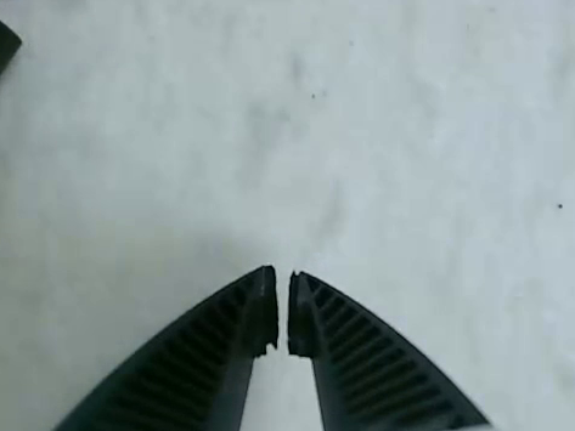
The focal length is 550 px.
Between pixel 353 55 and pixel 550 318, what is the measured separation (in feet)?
0.31

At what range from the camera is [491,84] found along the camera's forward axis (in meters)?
0.16

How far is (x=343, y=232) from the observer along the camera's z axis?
15.4 cm

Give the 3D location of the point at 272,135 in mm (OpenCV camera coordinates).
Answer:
(-4, -23, 158)

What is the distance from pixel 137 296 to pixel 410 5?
0.383 feet

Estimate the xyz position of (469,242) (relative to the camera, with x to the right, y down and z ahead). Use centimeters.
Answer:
(5.2, 0.8, 15.4)

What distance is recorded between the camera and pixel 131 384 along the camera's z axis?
3.80 inches

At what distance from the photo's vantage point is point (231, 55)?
163 mm

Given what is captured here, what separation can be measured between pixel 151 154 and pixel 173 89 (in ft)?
0.07

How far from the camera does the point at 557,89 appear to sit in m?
0.16

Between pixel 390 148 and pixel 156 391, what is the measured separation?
95 mm

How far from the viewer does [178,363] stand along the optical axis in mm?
102

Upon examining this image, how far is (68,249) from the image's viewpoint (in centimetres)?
15.2

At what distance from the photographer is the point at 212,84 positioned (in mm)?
161

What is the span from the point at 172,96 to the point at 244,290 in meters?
0.07

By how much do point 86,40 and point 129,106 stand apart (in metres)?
0.02

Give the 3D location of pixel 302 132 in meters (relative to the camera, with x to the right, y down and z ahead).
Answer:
(0.004, -0.024, 0.158)

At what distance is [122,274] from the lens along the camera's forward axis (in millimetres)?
151
